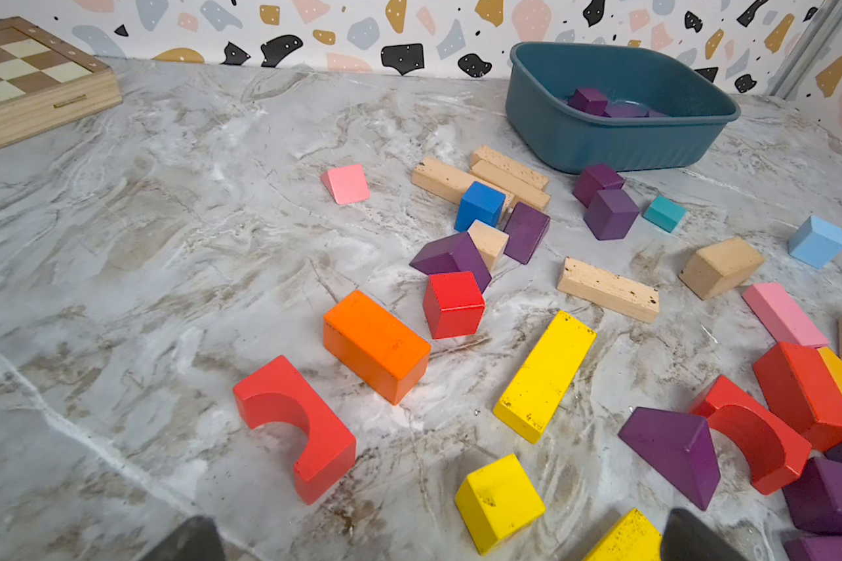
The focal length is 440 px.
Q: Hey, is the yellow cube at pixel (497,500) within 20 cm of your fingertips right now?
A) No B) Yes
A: B
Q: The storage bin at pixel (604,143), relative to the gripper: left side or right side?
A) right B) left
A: A
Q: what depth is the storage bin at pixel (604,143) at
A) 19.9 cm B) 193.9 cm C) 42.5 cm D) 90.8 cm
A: C
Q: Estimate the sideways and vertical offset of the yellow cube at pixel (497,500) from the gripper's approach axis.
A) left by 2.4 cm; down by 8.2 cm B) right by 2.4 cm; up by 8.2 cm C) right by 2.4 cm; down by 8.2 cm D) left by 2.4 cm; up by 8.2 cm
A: C
